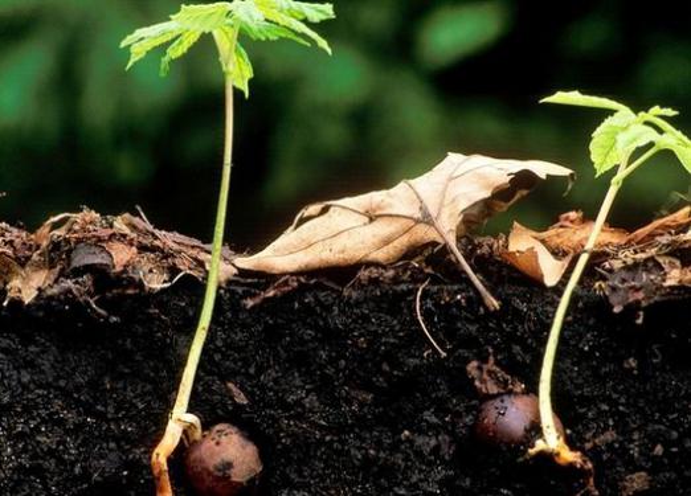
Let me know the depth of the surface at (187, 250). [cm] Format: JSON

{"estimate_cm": 60.7}

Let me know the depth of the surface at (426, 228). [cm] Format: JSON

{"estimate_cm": 58.6}

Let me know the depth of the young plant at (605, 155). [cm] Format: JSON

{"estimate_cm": 55.7}

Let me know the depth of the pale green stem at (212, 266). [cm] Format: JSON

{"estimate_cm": 56.4}

